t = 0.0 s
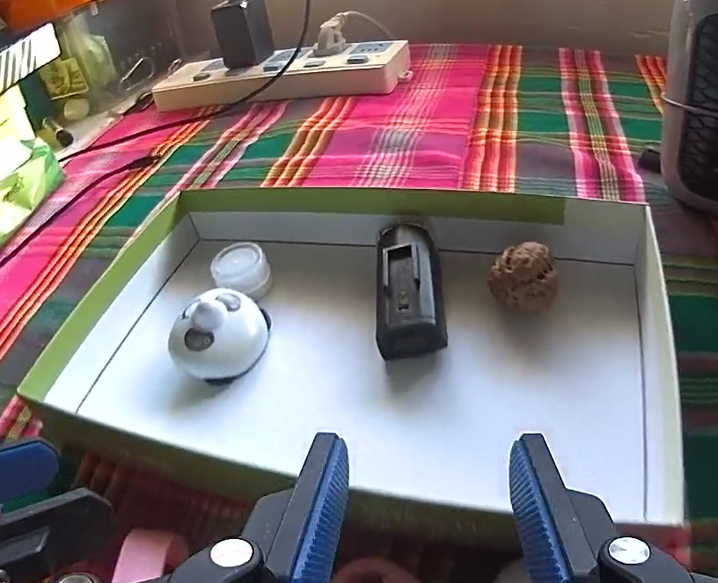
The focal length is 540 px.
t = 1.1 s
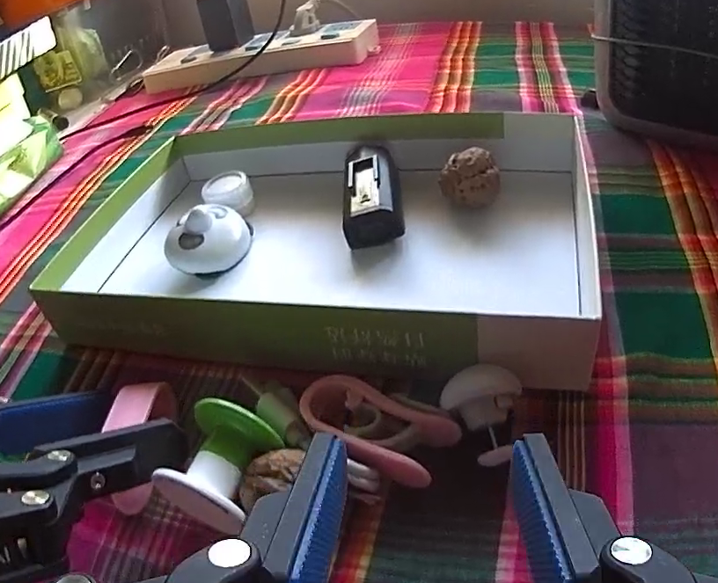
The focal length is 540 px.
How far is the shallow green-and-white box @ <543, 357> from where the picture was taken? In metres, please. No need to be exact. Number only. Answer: 0.16
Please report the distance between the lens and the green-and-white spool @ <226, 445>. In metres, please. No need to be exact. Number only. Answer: 0.16
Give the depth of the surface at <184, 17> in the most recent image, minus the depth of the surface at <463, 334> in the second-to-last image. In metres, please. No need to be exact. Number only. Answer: 0.46
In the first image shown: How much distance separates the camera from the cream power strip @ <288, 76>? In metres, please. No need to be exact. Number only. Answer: 0.45
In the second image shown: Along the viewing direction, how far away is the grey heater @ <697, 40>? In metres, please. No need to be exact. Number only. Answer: 0.23
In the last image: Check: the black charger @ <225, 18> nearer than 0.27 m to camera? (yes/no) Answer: no
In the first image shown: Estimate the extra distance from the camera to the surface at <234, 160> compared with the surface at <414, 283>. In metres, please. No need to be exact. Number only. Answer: 0.17
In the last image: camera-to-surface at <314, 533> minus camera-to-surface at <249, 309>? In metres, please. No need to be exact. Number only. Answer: -0.10
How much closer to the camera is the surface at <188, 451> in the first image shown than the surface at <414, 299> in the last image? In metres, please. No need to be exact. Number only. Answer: 0.06
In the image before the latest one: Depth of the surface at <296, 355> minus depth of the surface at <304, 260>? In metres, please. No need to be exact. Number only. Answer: -0.05
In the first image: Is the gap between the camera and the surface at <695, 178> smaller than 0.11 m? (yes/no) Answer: no
